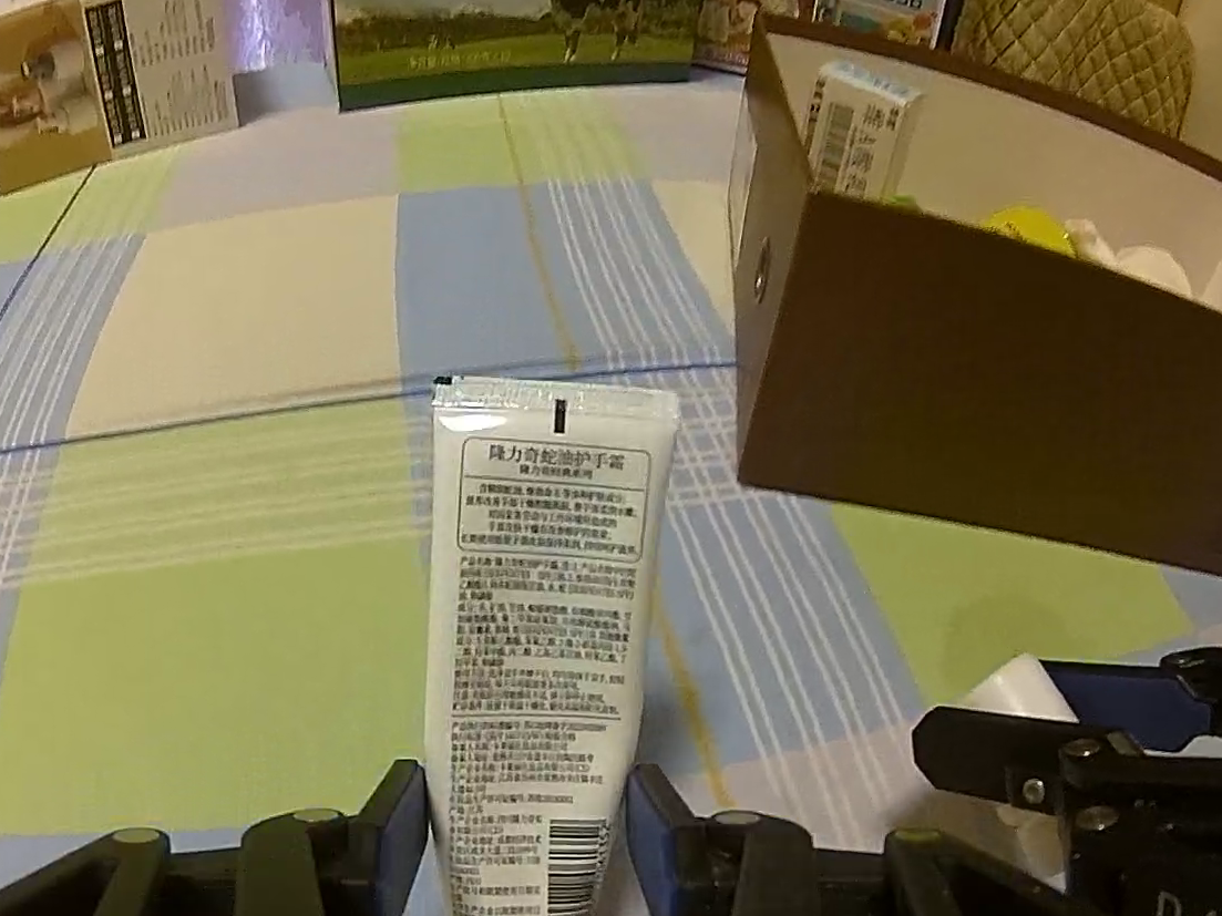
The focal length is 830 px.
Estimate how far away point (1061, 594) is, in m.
0.27
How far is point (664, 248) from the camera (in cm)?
39.9
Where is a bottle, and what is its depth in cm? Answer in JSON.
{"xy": [1022, 691], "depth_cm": 15.9}
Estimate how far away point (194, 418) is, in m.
0.31
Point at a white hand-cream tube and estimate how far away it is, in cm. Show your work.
Position in the image: (542, 641)
Opposite edges: (424, 688), (642, 700)
Span in pixels = sqrt((642 - 424)^2 + (700 - 688)^2) = 218 px
True span ≈ 4.0 cm
Depth = focal length * true span / span in pixels = 830 * 4.0 / 218 = 15.2 cm
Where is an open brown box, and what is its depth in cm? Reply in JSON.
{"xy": [1075, 429], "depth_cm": 24.0}
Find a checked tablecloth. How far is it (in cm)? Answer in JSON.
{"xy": [197, 453], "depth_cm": 30.0}
